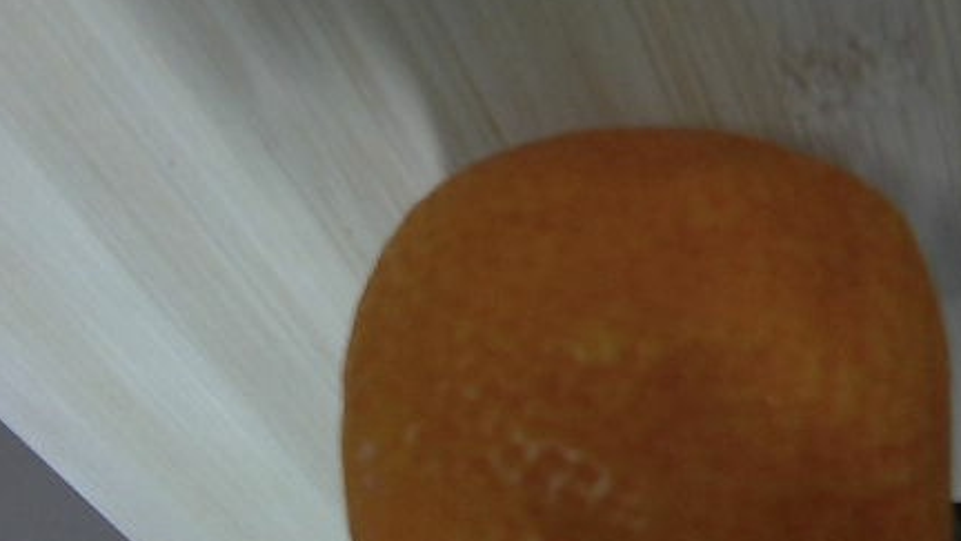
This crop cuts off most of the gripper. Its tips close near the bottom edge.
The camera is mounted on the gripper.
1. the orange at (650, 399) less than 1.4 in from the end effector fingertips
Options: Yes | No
No
